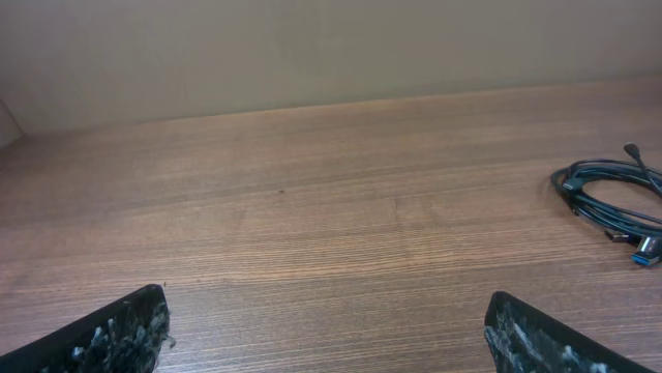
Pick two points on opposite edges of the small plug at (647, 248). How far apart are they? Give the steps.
Physical span ≈ 2.4 cm
Opposite edges: (647, 236), (647, 265)
Span in the image = 265 - 236 = 29 px
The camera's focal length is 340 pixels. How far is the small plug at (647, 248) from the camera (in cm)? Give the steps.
Depth = focal length * physical span / span in the image = 340 * 2.4 / 29 = 28.1 cm
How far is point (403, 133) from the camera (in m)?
0.486
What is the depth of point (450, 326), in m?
0.242
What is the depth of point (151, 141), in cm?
53.7
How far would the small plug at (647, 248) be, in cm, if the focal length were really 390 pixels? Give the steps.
Depth = focal length * physical span / span in the image = 390 * 2.4 / 29 = 32.3 cm
